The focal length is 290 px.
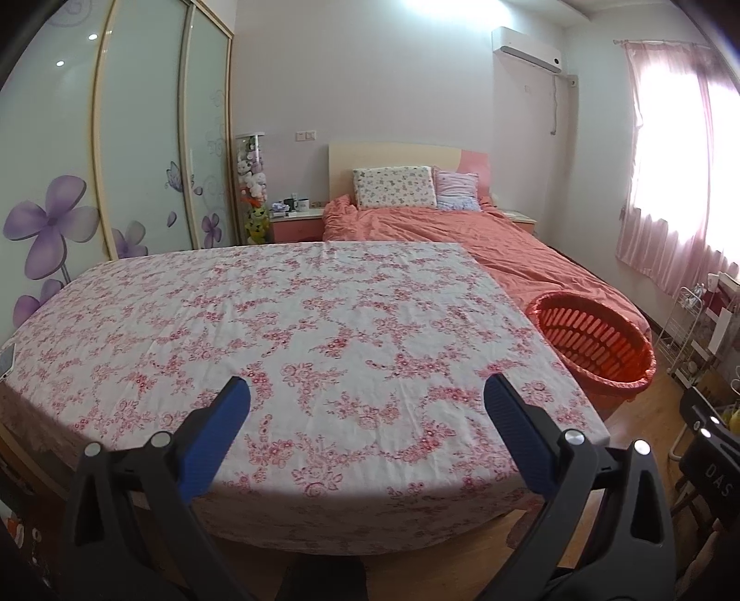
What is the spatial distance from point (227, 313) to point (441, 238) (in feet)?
4.486

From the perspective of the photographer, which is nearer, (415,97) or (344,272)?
(344,272)

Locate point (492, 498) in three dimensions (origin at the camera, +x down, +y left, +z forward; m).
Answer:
(0.182, -0.115, 0.198)

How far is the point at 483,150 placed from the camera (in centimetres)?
227.9

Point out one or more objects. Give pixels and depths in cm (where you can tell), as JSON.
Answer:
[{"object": "table", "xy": [296, 333], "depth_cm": 35.3}, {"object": "wardrobe", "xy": [138, 152]}]

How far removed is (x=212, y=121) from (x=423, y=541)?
8.091ft

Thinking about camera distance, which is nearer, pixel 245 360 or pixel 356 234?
pixel 245 360

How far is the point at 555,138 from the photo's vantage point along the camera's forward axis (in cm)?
222.2

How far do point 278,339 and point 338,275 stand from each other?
0.199 meters

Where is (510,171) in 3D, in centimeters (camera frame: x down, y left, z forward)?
(-132.1, -144.3, 240.3)

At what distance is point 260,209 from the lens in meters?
2.156

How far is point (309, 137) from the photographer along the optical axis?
207.9 cm

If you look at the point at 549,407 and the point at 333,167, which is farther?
the point at 333,167

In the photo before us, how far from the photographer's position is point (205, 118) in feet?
4.813

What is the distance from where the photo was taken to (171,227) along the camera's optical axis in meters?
1.297

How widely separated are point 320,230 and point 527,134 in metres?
2.318

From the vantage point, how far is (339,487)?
18.3 cm

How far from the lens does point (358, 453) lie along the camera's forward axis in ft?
0.691
